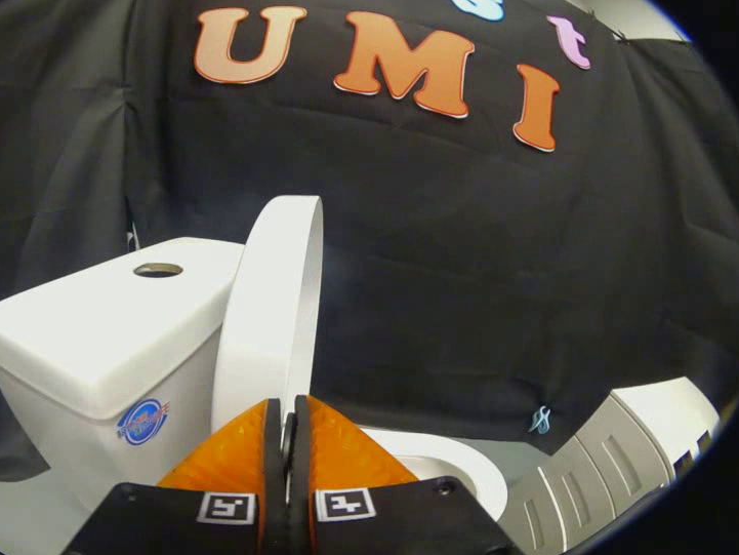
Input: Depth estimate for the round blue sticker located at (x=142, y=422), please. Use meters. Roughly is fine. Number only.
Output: 0.16
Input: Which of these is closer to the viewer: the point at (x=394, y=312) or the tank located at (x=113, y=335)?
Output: tank located at (x=113, y=335)
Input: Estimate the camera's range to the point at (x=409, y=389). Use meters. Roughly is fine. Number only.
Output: 1.24
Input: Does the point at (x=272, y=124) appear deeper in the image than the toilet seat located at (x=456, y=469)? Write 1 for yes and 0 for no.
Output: 1
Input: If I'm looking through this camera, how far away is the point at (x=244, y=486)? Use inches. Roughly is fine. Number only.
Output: 3
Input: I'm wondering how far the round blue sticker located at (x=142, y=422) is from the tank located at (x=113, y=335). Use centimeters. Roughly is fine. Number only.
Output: 7
